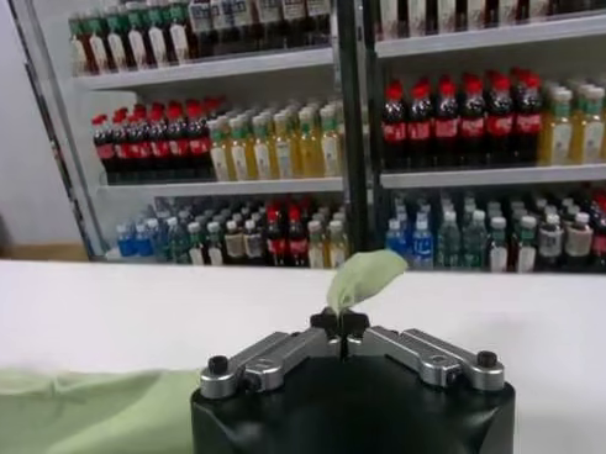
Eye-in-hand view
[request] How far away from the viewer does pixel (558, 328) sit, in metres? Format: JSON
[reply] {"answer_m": 0.370}
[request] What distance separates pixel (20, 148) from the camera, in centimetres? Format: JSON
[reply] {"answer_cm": 235.3}
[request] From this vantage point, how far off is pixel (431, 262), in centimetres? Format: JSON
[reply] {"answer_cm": 123.9}
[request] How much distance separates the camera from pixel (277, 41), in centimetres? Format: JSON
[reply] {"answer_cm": 119.7}
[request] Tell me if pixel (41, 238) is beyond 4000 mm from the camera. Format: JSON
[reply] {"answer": false}
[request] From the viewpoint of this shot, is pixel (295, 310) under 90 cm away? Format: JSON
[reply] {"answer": true}
